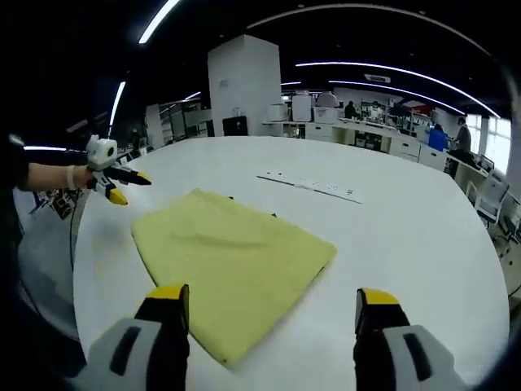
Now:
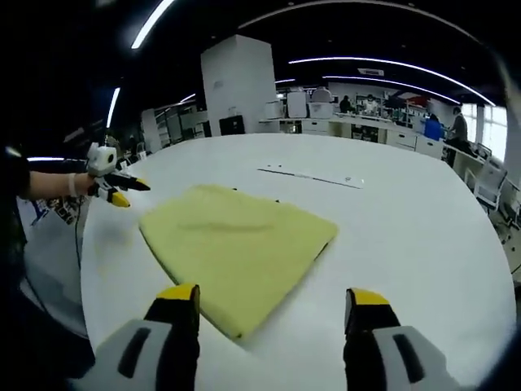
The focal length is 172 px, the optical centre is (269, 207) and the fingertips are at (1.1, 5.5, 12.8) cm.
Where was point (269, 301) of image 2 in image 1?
[258, 328]
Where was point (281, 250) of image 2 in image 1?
[274, 272]
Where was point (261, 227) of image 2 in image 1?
[256, 244]
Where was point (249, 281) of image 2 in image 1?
[239, 305]
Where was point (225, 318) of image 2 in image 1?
[213, 344]
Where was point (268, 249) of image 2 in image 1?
[261, 270]
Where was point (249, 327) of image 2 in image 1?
[236, 354]
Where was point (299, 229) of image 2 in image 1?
[295, 249]
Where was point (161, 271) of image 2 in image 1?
[152, 284]
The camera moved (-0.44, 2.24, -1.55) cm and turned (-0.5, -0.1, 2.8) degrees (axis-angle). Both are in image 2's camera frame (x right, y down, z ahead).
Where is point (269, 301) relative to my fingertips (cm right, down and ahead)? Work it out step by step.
In image 1: (258, 328)
Lens distortion: too large to triangulate
Depth by eye ≈ 15.8 cm
Right of the camera ≈ -0.1 cm
Down from the camera ≈ 9.7 cm
Offset = (right, down, depth) - fingertips = (-0.1, 9.7, 15.8) - (1.1, 5.5, 12.8) = (-1.2, 4.2, 3.0) cm
Would the fingertips close on that exact spot? no
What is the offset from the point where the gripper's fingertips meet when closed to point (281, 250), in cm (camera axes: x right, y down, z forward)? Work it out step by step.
In image 1: (274, 272)
Lens distortion: too large to triangulate
Depth by eye ≈ 21.8 cm
Right of the camera ≈ 1.5 cm
Down from the camera ≈ 5.6 cm
Offset = (right, down, depth) - fingertips = (1.5, 5.6, 21.8) - (1.1, 5.5, 12.8) = (0.4, 0.1, 9.0) cm
Would the fingertips close on that exact spot? no
